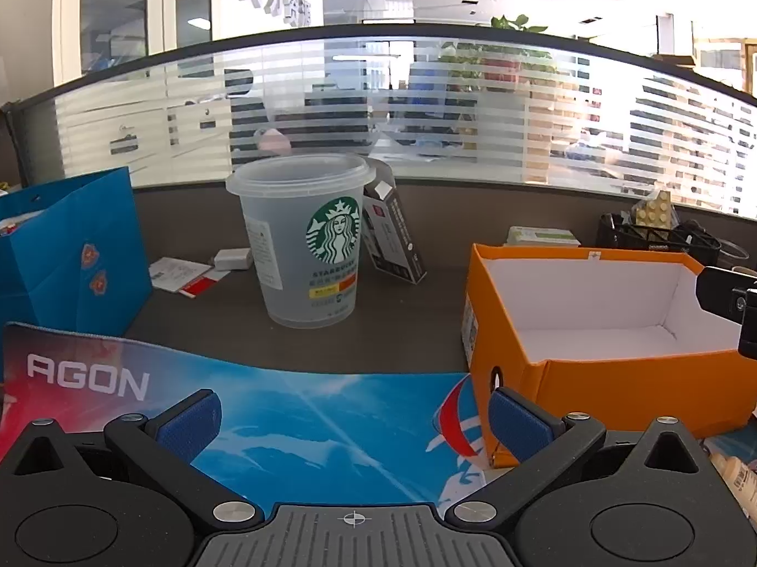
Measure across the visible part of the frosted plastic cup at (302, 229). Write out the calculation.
Physical size ~ 20.8 cm
Opposite edges: (299, 155), (306, 328)
Apparent size = sqrt((306 - 299)**2 + (328 - 155)**2) = 173 px
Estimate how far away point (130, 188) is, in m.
0.488
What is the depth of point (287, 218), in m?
0.400
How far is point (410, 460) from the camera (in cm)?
30.1
